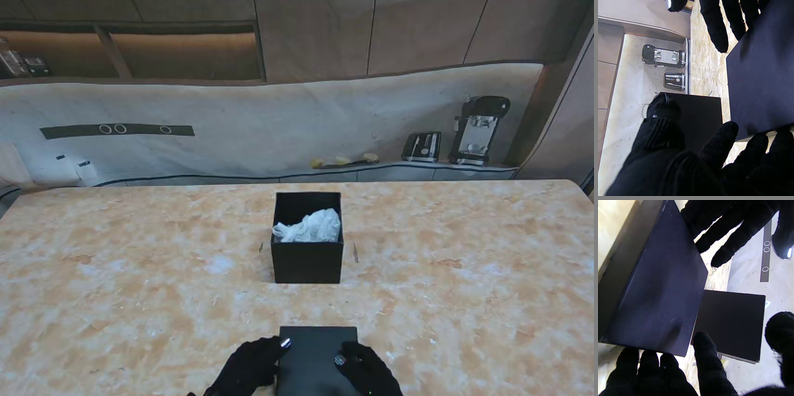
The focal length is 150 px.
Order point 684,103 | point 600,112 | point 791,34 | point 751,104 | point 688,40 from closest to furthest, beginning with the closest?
point 791,34 < point 751,104 < point 684,103 < point 600,112 < point 688,40

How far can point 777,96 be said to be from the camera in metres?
0.132

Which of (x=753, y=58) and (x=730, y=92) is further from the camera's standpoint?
(x=730, y=92)

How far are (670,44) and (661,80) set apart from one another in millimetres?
252

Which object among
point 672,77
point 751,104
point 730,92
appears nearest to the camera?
point 751,104

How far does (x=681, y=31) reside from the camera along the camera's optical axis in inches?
37.70

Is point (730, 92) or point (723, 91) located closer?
point (730, 92)

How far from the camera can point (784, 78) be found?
0.124 m

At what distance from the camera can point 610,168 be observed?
0.547 metres

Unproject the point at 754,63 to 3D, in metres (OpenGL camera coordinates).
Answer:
(0.068, 0.040, -0.166)

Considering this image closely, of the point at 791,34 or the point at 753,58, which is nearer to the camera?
the point at 791,34

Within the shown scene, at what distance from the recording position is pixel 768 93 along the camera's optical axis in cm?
14.3

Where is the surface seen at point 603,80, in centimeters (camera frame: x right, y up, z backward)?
(-38.5, 7.2, -68.6)

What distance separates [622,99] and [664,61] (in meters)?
0.307

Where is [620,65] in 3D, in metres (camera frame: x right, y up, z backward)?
(-0.349, 0.150, -0.757)

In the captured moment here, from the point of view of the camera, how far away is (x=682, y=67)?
0.886 metres

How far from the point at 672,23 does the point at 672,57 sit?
23.9 centimetres

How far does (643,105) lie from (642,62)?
0.825 ft

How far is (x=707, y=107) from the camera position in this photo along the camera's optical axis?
0.357m

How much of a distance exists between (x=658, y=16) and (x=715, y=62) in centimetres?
66.6

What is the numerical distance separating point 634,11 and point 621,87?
46.4cm

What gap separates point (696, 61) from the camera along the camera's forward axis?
2.275 ft

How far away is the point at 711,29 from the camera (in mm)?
187
